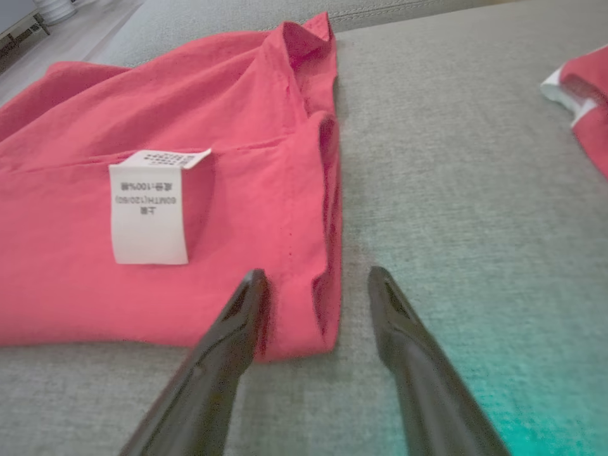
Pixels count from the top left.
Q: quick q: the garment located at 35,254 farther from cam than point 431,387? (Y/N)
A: Y
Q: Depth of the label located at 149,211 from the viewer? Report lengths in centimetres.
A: 11.0 cm
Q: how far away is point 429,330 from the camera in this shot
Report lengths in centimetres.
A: 8.4 cm
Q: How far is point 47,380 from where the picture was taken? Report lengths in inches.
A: 3.9 in
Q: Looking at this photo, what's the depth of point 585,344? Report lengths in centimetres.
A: 7.4 cm
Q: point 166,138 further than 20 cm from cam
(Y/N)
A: N
